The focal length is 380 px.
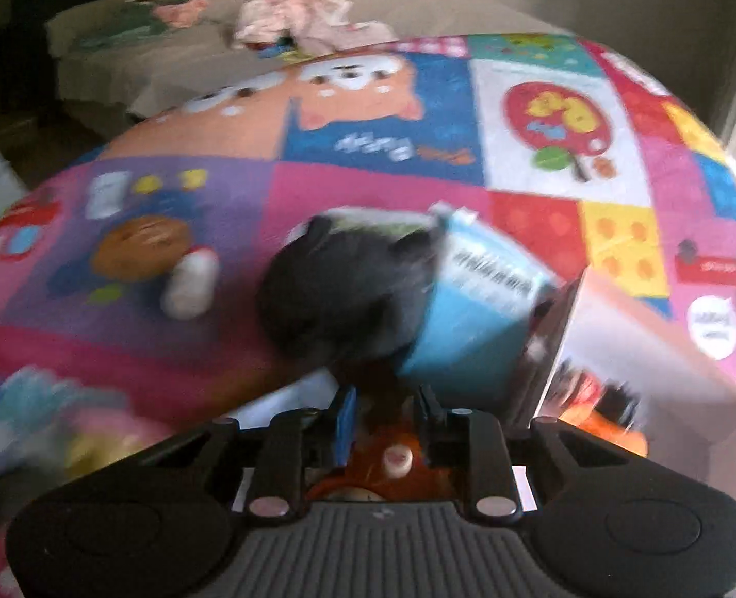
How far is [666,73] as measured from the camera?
756mm

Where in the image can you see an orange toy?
[398,458]

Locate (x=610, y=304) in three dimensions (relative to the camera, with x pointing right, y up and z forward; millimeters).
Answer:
(156, -3, 213)

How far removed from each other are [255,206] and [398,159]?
13.5cm

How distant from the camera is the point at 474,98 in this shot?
368 millimetres

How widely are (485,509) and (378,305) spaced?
0.124 metres

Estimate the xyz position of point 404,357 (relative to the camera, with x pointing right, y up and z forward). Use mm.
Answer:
(18, -29, 191)

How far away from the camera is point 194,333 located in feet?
0.711

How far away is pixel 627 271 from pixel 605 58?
1.173ft

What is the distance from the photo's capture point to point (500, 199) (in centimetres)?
33.1

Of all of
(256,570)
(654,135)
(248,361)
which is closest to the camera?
(256,570)

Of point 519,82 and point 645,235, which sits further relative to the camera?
point 519,82

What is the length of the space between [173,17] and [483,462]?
177.7 centimetres

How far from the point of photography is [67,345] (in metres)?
0.189

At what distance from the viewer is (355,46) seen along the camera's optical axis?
0.847 m

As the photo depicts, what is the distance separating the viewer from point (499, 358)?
188mm

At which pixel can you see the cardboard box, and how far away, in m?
(651, 347), 0.205 m

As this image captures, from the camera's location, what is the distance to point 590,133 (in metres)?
0.349

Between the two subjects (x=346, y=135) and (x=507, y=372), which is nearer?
(x=507, y=372)
